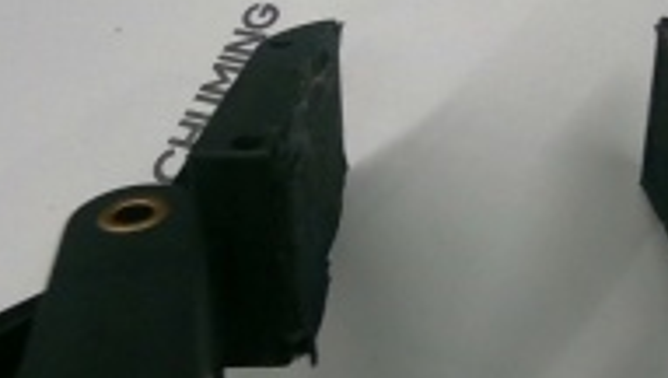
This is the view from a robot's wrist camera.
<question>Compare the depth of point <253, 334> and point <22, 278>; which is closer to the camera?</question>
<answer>Point <253, 334>.</answer>
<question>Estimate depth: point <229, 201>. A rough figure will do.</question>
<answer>8 cm.</answer>
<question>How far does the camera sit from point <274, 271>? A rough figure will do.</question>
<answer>8 cm.</answer>
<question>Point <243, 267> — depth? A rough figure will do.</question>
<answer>8 cm.</answer>
